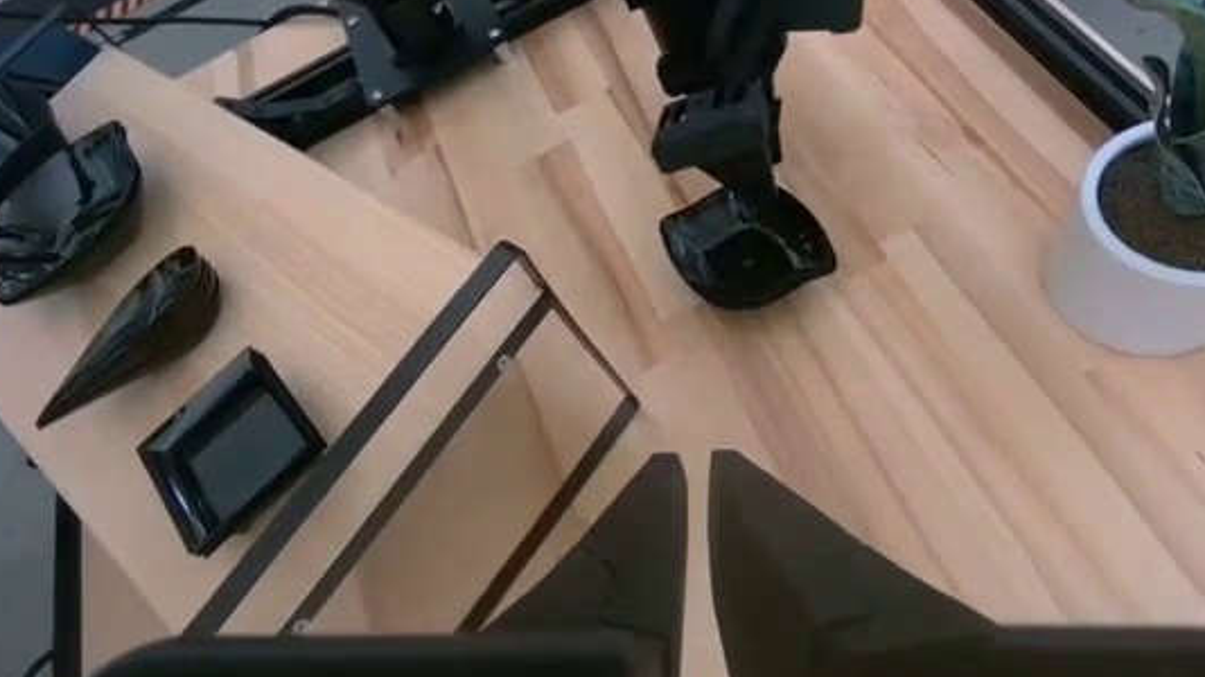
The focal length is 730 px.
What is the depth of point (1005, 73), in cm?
47.3
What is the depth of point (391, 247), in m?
0.34
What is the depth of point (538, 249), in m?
0.51
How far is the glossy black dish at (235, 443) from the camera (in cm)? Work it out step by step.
Actual size ≈ 6.3 cm
Opposite edges: (168, 507), (291, 395)
Size in pixels = √((291 − 168)² + (507 − 395)²) = 166 px
Depth = focal length × actual size ÷ size in pixels = 730 × 6.3 ÷ 166 = 27.7 cm
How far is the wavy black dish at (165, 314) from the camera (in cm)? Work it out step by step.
Actual size ≈ 9.0 cm
Opposite edges: (64, 417), (212, 269)
Size in pixels = √((212 − 64)² + (417 − 269)²) = 209 px
Depth = focal length × actual size ÷ size in pixels = 730 × 9.0 ÷ 209 = 31.4 cm
